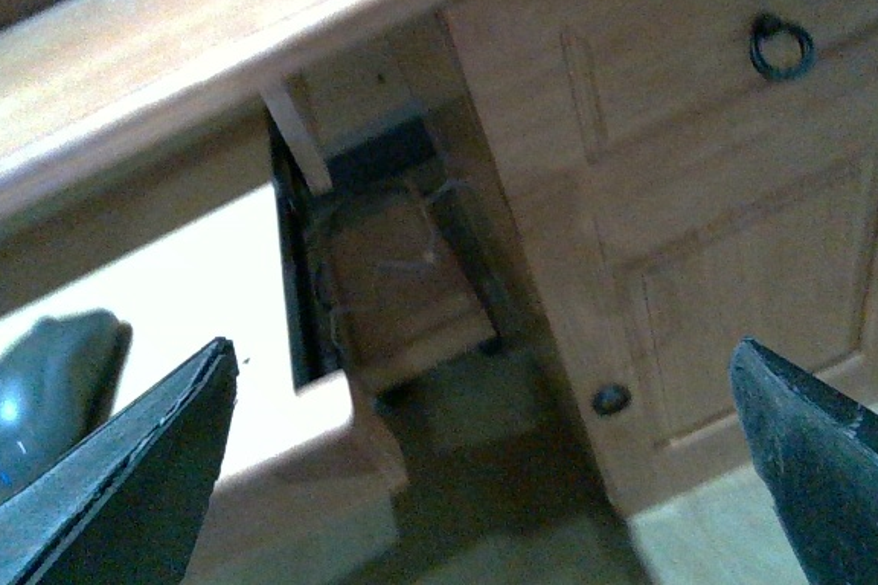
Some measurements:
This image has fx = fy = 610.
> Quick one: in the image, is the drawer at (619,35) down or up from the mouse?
up
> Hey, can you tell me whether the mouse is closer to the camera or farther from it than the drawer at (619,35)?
closer
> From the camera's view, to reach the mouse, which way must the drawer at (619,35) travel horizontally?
left
